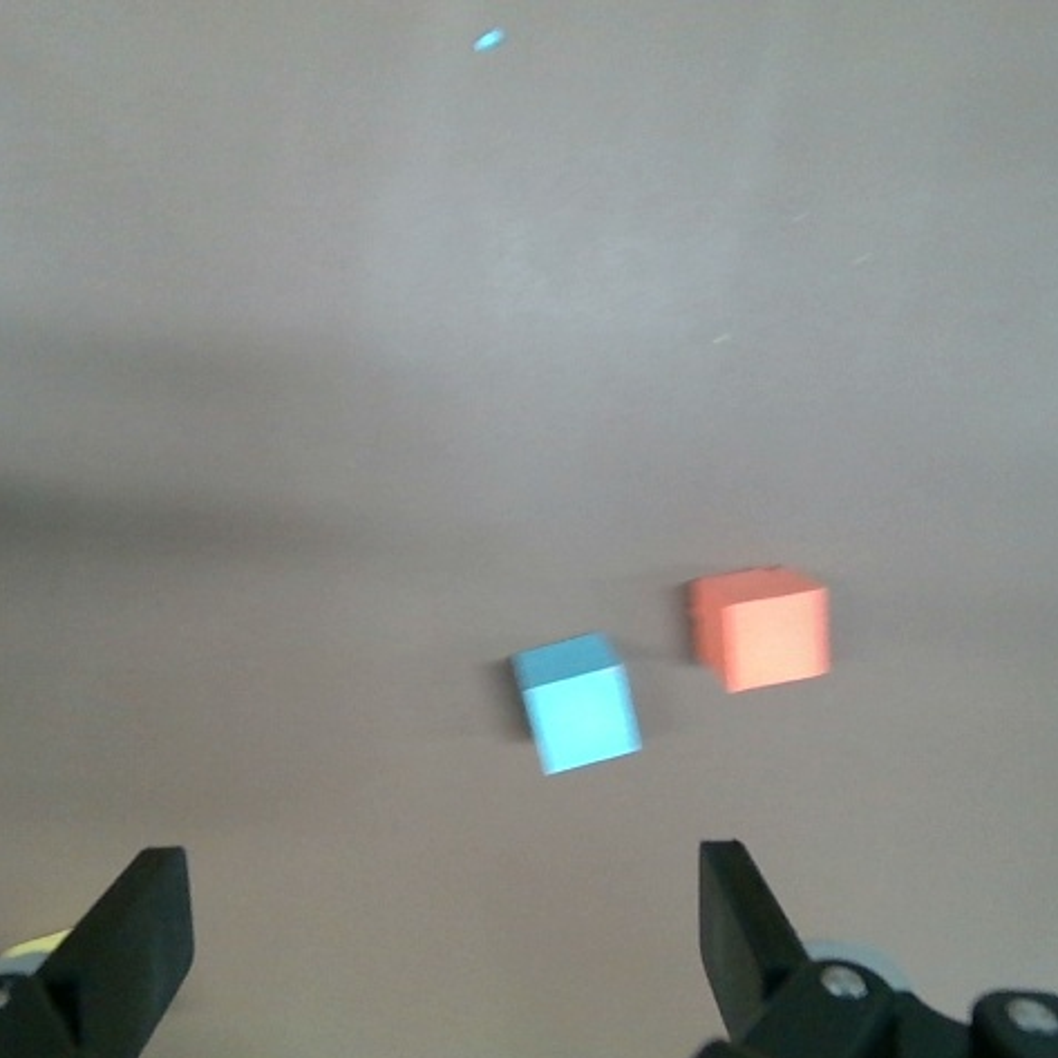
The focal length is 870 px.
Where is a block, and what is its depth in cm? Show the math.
Position in the image: (571, 681)
Edge pixels: (562, 643), (594, 762)
Size in the image = √((594 − 562)² + (762 − 643)²) = 123 px
Physical size ≈ 7.8 cm
Depth = focal length × physical size / size in the image = 870 × 7.8 / 123 = 55.2 cm
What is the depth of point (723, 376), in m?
0.556
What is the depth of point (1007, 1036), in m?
0.092
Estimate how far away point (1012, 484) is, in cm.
60.2
